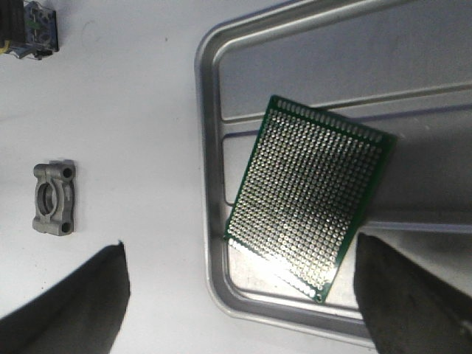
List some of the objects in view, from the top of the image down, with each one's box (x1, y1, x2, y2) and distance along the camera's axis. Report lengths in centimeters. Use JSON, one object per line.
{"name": "metal tray", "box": [195, 0, 472, 347], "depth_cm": 14.4}
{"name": "black electronic component", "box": [0, 0, 59, 60], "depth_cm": 26.2}
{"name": "green perforated circuit board", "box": [225, 96, 396, 302], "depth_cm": 16.5}
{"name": "gray metal bracket", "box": [32, 163, 75, 236], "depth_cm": 27.3}

